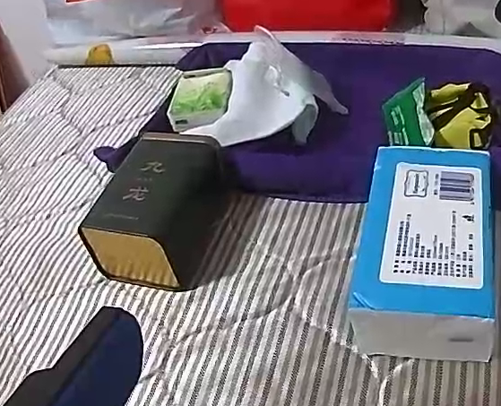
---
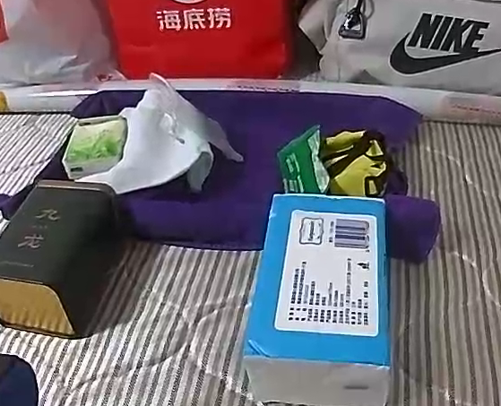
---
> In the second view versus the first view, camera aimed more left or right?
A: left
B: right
B
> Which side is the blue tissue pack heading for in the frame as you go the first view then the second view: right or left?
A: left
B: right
A
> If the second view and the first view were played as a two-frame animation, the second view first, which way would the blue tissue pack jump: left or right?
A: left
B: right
B
